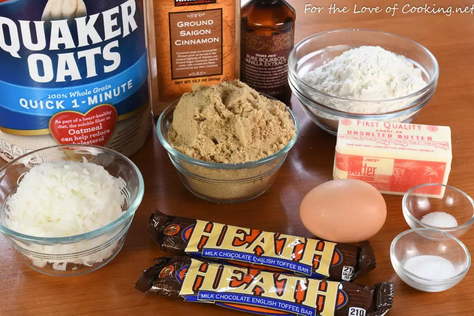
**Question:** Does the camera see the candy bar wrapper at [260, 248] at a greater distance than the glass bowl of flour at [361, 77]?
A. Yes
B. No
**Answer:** B

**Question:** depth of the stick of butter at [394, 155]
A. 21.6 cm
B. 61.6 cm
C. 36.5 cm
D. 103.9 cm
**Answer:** B

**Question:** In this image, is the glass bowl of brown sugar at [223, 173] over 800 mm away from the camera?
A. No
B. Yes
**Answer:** A

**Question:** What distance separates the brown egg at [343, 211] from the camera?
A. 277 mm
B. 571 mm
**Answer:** B

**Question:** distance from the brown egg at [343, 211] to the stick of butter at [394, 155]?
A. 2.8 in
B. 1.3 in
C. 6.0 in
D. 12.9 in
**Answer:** A

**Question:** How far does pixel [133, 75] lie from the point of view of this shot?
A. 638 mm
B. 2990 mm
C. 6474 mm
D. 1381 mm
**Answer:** A

